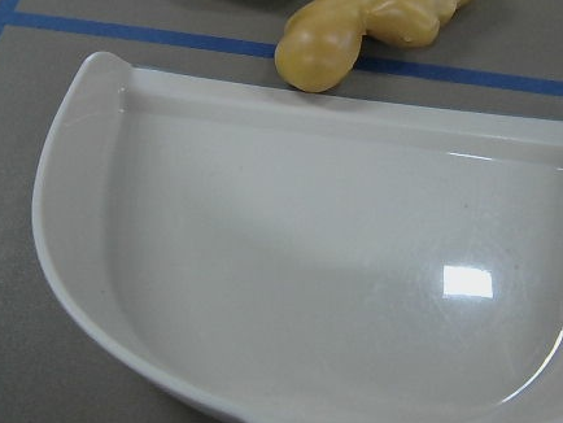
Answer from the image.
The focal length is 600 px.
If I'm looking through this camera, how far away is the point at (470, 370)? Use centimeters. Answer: It's 22.6 cm away.
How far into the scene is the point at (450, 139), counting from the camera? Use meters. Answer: 0.276 m from the camera.
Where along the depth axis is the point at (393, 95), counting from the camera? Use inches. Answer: 11.5 in, roughly.
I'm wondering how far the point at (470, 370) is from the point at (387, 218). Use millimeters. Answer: approx 68 mm
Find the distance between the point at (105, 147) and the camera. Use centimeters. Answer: The point at (105, 147) sits about 26.1 cm away.
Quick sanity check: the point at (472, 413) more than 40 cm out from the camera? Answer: Nope
